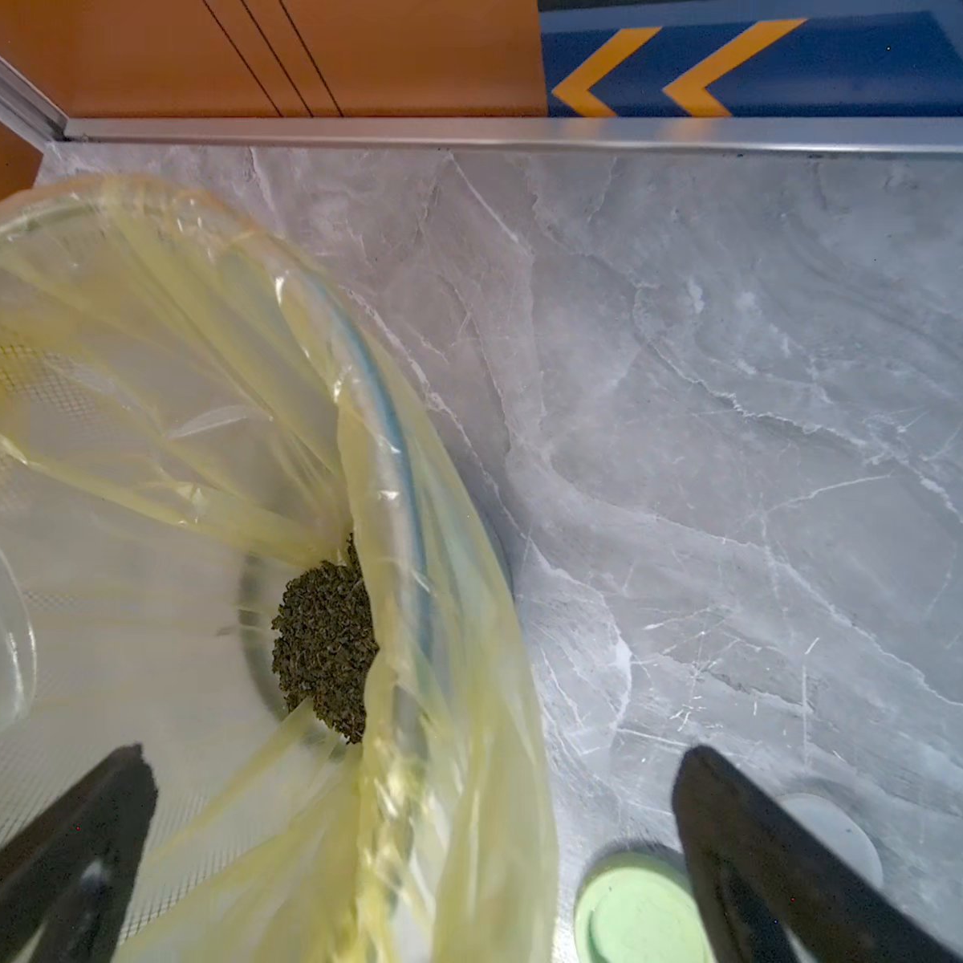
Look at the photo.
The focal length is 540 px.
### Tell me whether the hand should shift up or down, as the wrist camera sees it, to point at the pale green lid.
down

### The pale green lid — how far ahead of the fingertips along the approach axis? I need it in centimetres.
11.6 centimeters

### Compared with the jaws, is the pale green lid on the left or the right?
right

